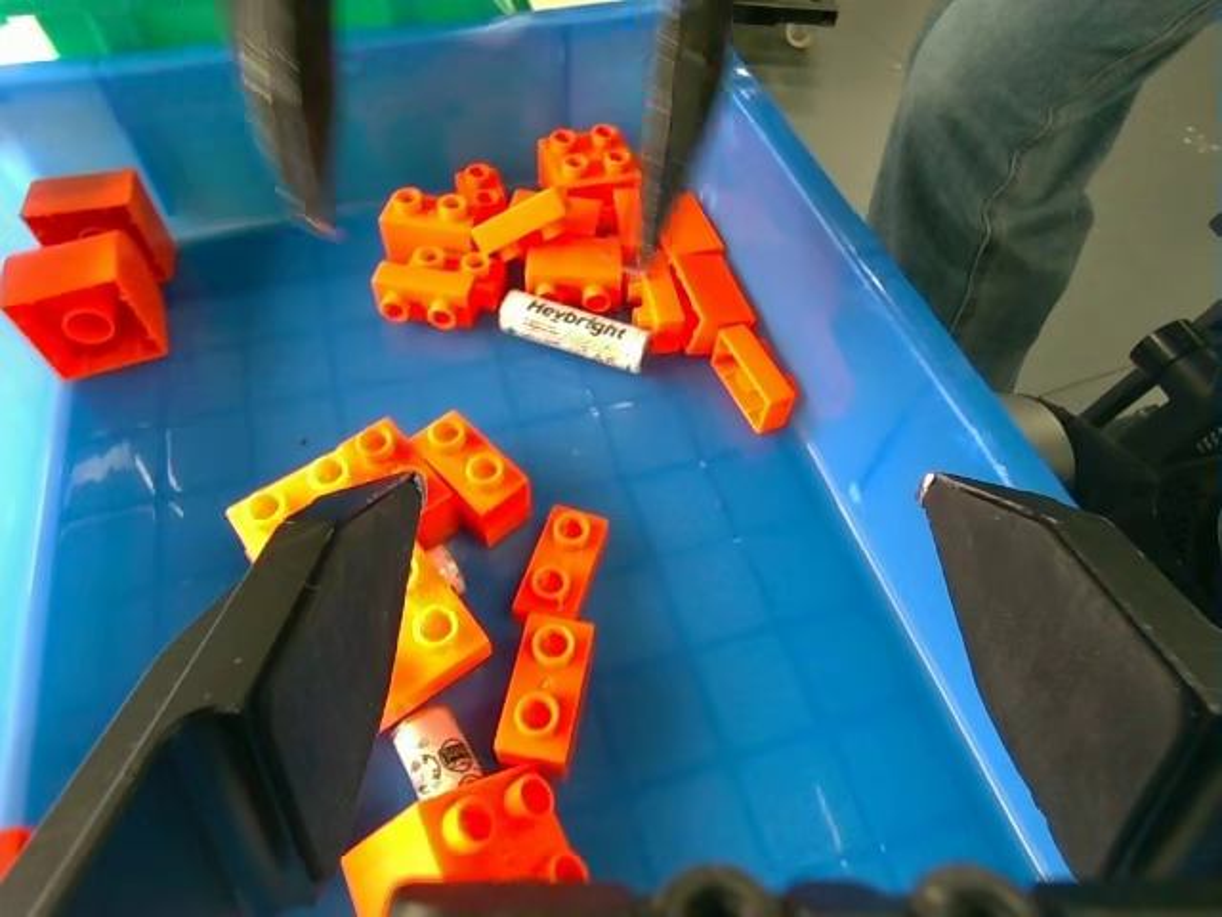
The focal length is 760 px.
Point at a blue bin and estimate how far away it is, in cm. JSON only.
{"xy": [787, 725], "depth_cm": 18.1}
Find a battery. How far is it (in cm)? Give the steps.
Position in the image: (558, 325)
Edge pixels: (500, 307), (644, 353)
Size in the image = √((644 − 500)² + (353 − 307)²) = 151 px
True size ≈ 4.9 cm
Depth = focal length × true size / size in the image = 760 × 4.9 / 151 = 24.7 cm
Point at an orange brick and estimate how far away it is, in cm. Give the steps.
Position in the image: (541, 715)
Edge pixels: (529, 763), (562, 619)
Size in the image = √((562 − 529)² + (763 − 619)²) = 148 px
True size ≈ 3.1 cm
Depth = focal length × true size / size in the image = 760 × 3.1 / 148 = 15.9 cm
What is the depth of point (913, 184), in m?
0.623
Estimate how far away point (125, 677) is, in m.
0.177
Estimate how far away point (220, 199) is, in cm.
25.5
